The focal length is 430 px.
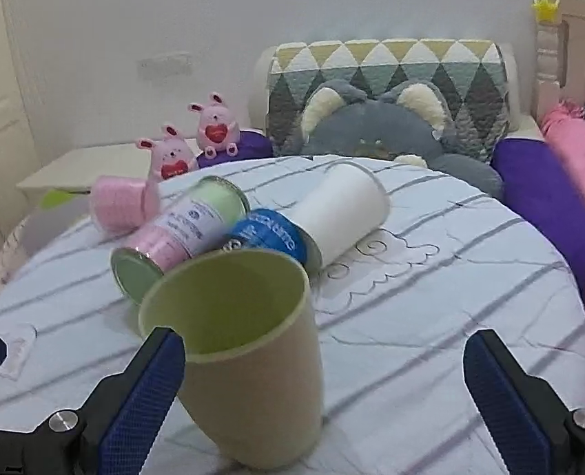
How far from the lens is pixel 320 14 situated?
1.155 m

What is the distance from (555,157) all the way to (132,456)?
0.992 metres

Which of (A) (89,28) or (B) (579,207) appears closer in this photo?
(B) (579,207)

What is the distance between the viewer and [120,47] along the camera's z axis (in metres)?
1.422

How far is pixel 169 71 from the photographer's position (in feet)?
4.675

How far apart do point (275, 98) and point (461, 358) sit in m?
1.024

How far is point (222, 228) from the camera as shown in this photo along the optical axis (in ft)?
1.194

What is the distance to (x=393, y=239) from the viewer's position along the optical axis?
1.241ft

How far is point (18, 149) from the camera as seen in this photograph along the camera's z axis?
1753mm

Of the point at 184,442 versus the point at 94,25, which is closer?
the point at 184,442

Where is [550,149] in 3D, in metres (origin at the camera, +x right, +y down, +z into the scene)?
(0.599, -0.204, 0.849)

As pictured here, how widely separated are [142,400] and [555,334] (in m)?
0.267

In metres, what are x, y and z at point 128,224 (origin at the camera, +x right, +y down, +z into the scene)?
(-0.183, -0.014, 0.449)

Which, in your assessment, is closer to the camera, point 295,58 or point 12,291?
point 12,291

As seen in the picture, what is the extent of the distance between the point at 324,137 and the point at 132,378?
0.963 metres

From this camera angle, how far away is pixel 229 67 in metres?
1.345

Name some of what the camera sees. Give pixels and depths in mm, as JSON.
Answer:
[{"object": "striped round counter", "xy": [432, 440], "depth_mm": 203}, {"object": "green cup", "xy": [247, 357], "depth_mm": 153}]

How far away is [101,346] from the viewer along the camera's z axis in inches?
11.92
